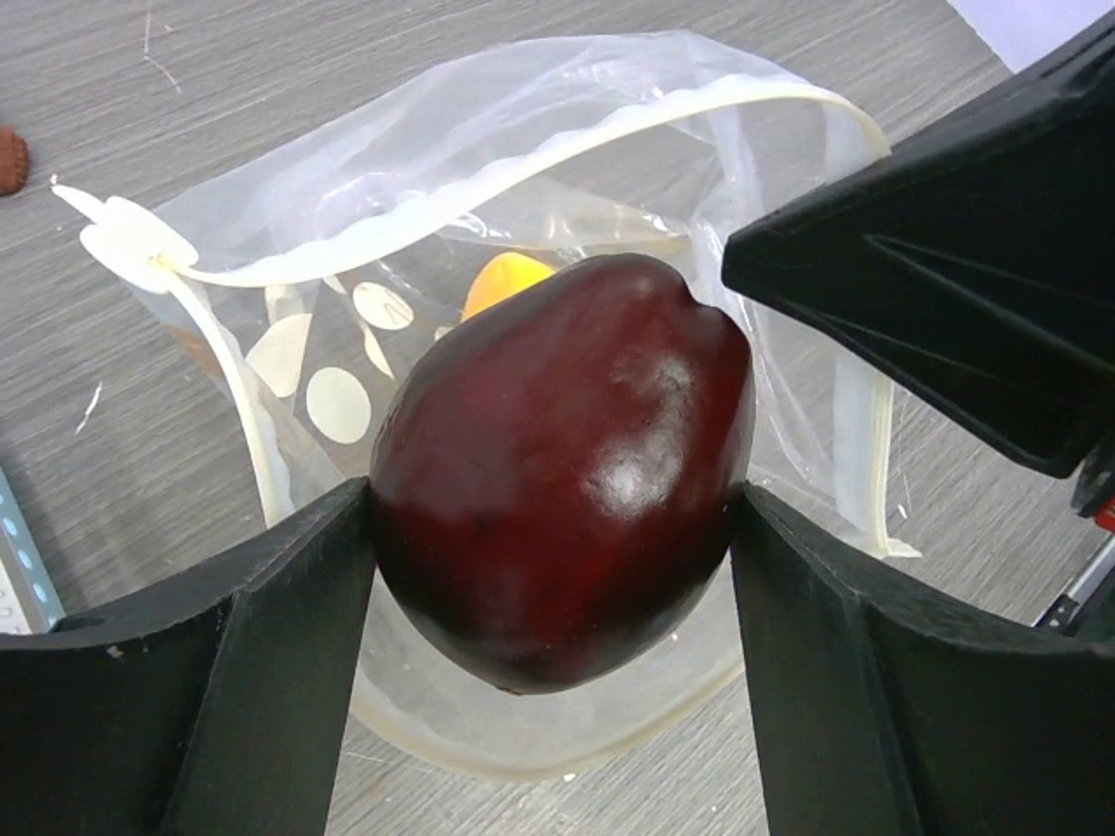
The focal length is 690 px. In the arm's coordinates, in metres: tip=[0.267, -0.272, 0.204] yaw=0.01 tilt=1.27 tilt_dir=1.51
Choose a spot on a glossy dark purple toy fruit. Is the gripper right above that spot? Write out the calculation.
Glossy dark purple toy fruit: pixel (560, 460)
Going straight down, the gripper lands at: (548, 498)
Offset right in the image ≈ -0.006 m
Offset up in the image ≈ -0.004 m
Image right, in the arm's axes = (cos(yaw), sin(yaw)) = (cos(0.01), sin(0.01)) = (1.000, 0.010)
Image up, in the arm's axes = (-sin(yaw), cos(yaw)) = (-0.010, 1.000)
Move = offset right × image right + offset up × image up = -0.006 × (1.000, 0.010) + (-0.004) × (-0.010, 1.000) = (-0.006, -0.004) m
New position = tip + move = (0.267, -0.272) + (-0.006, -0.004) = (0.261, -0.276) m
Distance to move = √((-0.006)² + (-0.004)²) = 0.007 m
Lined up (within 0.02 m)? 0.007 < 0.02, so yes
